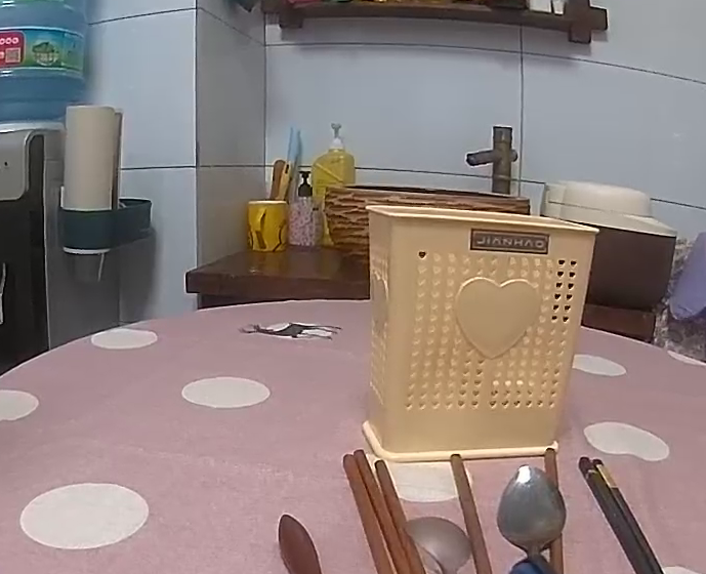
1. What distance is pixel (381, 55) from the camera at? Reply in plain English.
About 1391 millimeters.
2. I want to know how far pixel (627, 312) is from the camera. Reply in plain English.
Pixel (627, 312) sits about 940 millimeters away.
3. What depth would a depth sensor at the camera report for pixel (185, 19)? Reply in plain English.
Approximately 1040 millimeters.
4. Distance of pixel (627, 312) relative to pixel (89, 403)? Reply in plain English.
~811 millimeters
